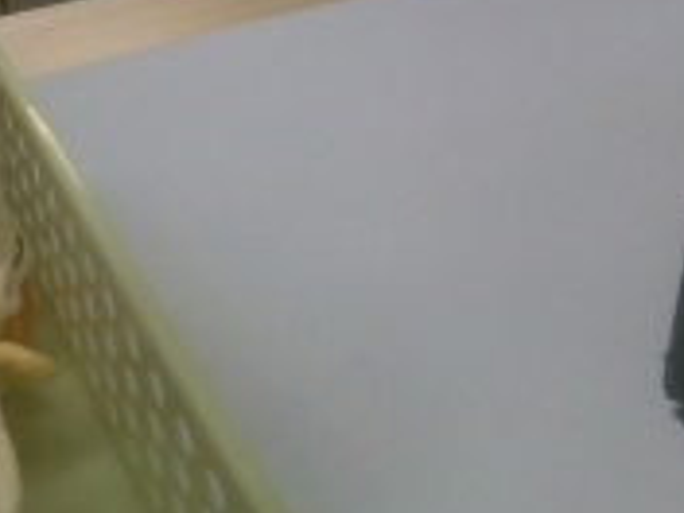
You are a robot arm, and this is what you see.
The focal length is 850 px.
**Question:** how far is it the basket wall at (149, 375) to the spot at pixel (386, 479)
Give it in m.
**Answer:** 0.101 m

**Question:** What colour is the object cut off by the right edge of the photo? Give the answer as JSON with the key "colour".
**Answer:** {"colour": "dark grey"}

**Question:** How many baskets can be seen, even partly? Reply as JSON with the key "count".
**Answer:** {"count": 1}

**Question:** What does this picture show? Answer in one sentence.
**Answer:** A blurry close view shows part of a green plastic basket with a perforated side and a few items in it, next to a plain bluish-grey surface with a strip of light wood at the top left and a dark object at the right edge.

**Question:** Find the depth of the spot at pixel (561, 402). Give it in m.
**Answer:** 0.305 m

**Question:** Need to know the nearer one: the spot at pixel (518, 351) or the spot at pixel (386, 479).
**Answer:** the spot at pixel (386, 479)

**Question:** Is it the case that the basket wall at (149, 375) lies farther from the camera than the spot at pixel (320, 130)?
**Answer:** no

